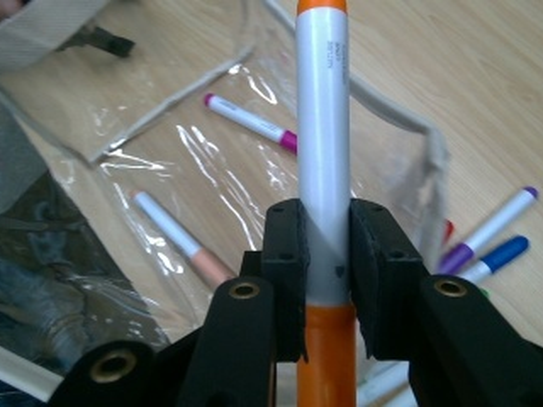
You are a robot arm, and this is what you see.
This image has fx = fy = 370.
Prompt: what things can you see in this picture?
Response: markers, a clear plastic bag, a black gripper, a wooden surface

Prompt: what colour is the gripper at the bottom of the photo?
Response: the gripper is black.

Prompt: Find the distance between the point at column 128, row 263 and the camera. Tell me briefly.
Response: Somewhere near 13.5 inches.

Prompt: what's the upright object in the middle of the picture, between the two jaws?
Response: it's a marker with a white barrel and orange ends.

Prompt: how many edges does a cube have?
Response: a cube has 12 edges.

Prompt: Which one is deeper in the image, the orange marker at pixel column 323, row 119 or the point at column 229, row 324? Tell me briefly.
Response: The orange marker at pixel column 323, row 119 is further away.

